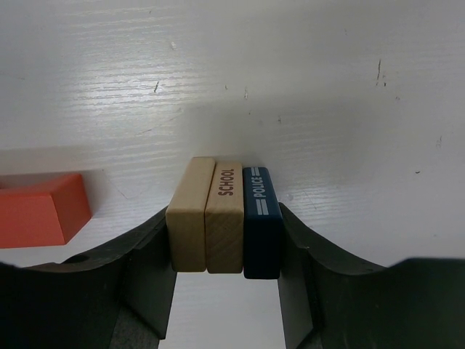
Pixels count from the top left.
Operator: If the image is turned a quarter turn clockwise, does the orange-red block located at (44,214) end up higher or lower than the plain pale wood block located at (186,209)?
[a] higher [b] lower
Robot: [a]
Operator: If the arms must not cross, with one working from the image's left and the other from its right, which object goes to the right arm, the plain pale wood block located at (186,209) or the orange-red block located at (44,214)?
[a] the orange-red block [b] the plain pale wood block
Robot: [b]
